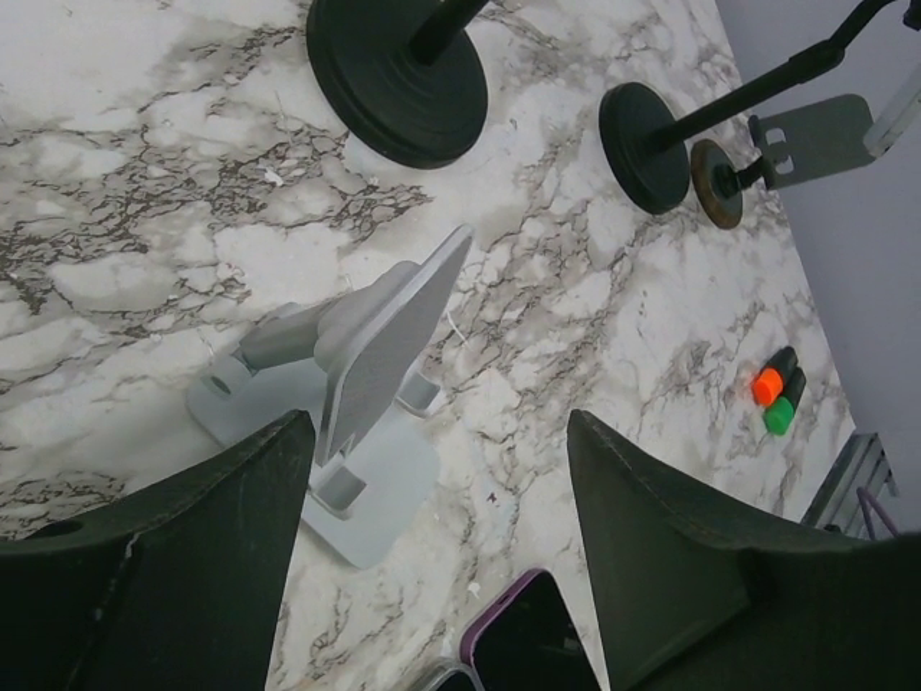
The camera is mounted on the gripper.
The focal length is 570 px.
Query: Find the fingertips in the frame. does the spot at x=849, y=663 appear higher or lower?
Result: lower
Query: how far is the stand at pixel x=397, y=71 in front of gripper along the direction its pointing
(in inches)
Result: 8.7 inches
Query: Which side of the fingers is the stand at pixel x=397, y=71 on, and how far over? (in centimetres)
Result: left by 2.8 centimetres
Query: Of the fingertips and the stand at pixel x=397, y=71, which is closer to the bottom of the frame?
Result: the fingertips
